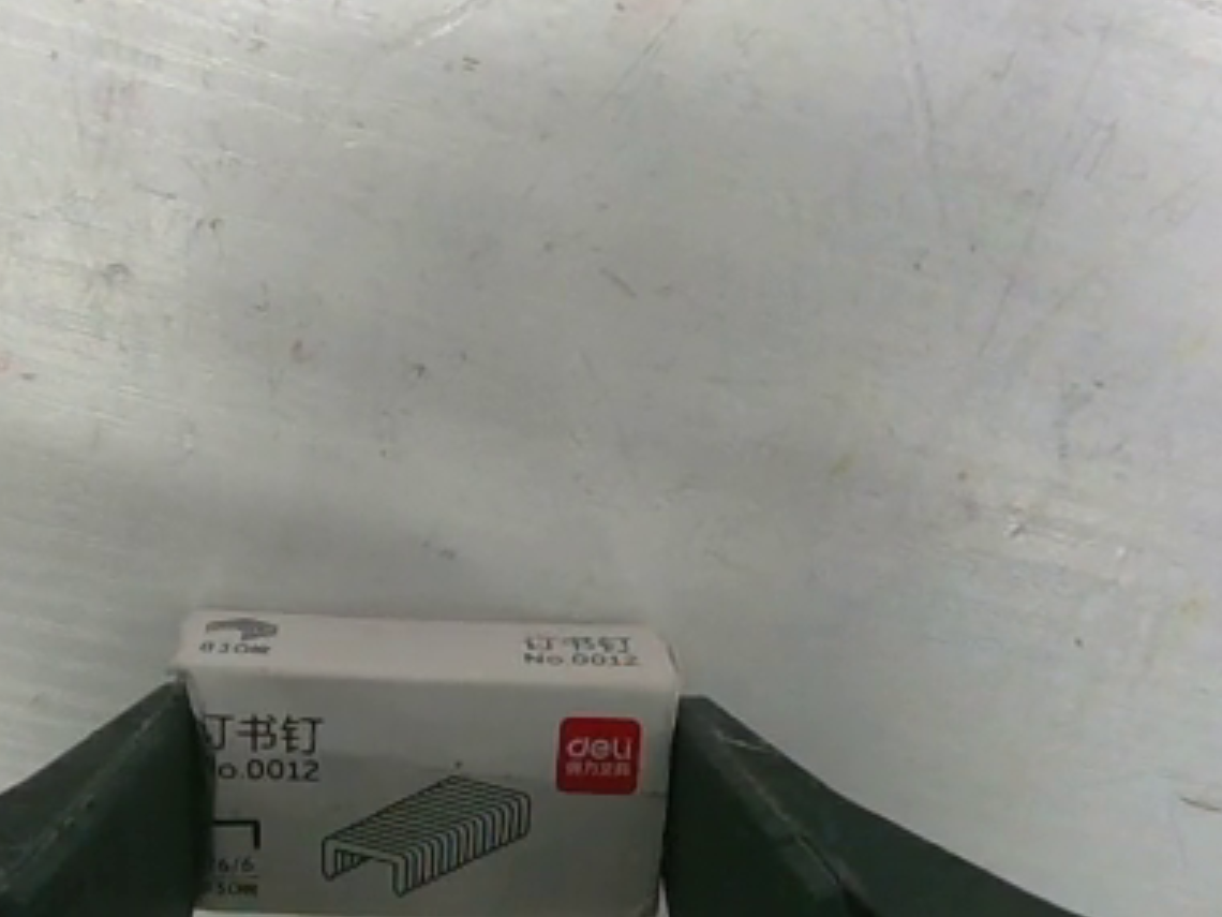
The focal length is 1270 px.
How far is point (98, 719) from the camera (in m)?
0.15
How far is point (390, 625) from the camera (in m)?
0.14
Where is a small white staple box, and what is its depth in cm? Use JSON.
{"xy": [410, 770], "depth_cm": 13.3}
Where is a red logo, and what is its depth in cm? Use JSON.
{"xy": [596, 748], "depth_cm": 13.3}
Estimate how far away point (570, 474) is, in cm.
13.9
